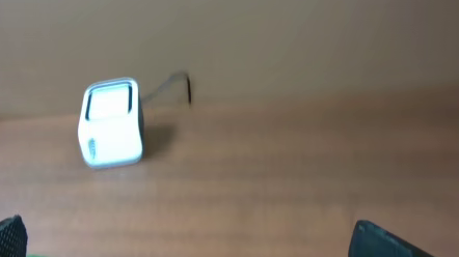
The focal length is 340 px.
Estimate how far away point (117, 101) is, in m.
0.519
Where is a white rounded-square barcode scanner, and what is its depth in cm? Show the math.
Position in the image: (111, 127)
Endpoints: (79, 122), (142, 122)
Apparent span = 142 − 79 = 63 px
Actual span ≈ 9.4 cm
Distance from the camera = focal length × actual span / apparent span = 340 × 9.4 / 63 = 50.7 cm
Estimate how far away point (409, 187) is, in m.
0.359
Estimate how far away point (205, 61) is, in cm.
61.1
